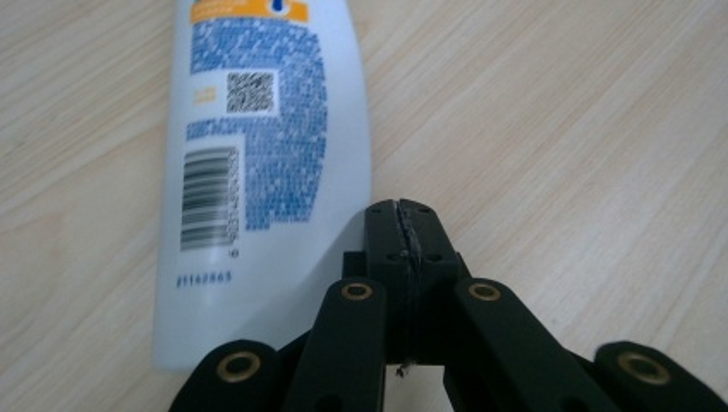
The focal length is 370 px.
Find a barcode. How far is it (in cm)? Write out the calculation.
Position in the image: (206, 199)
Endpoints: (209, 150), (209, 246)
Span in pixels = 246 − 150 = 96 px
Real span ≈ 2.5 cm
Depth = focal length × real span ÷ span in pixels = 370 × 2.5 ÷ 96 = 9.6 cm
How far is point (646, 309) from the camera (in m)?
0.125
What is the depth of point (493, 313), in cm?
6.4
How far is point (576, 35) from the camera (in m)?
0.155
